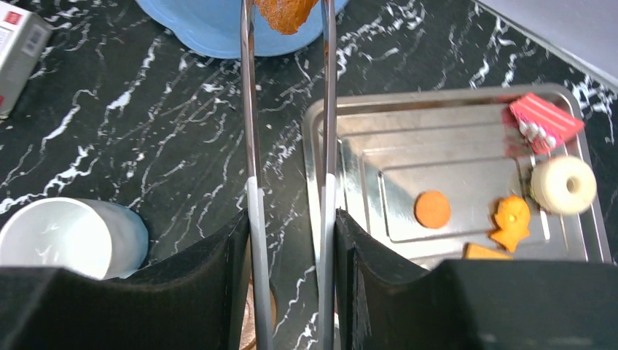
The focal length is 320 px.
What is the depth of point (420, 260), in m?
0.361
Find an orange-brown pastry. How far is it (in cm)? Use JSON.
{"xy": [432, 207], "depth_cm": 36.1}
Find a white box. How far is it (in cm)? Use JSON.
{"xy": [24, 28], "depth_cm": 32.4}
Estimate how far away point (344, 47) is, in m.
0.385
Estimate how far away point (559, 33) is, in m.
0.401
